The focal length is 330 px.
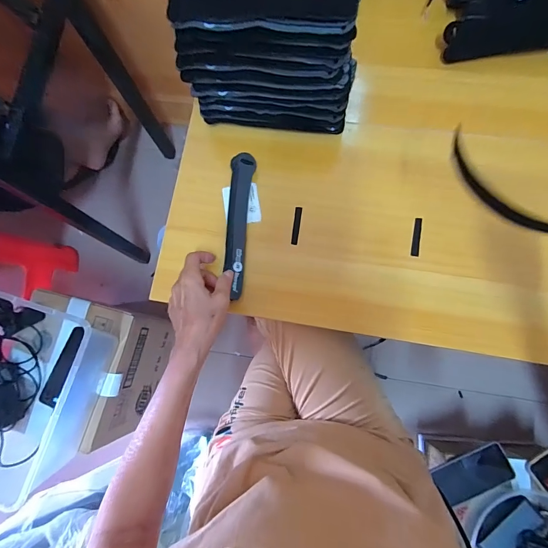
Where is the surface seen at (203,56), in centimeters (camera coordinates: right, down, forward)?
(-8.4, -25.8, 40.7)

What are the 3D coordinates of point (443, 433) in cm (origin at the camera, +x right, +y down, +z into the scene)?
(44.4, 41.8, 83.5)

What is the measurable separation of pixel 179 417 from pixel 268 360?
0.19 m

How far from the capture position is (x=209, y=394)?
93.5 centimetres

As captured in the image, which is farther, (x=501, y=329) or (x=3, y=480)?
(x=3, y=480)

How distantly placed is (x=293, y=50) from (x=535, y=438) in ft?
3.32

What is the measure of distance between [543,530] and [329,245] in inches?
28.31

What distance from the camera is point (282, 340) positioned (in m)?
0.47

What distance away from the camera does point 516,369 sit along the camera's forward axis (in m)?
0.82

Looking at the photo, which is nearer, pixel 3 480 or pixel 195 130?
pixel 195 130

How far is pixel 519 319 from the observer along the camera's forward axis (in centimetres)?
41.2

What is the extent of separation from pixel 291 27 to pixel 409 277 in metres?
0.32

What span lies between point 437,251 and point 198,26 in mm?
388

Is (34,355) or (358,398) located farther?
(34,355)

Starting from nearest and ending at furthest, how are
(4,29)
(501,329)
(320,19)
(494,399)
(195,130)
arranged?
1. (320,19)
2. (501,329)
3. (195,130)
4. (4,29)
5. (494,399)

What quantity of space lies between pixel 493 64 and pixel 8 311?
0.94 m

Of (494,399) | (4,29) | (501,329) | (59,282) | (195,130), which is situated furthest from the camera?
(59,282)

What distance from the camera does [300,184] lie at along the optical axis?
18.73 inches

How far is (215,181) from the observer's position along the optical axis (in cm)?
49.7

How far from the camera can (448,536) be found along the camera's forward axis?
24.2 cm

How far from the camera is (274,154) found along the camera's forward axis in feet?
1.62

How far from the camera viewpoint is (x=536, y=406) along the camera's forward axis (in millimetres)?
797

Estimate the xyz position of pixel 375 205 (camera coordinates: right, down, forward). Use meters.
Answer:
(0.141, -0.094, 0.460)
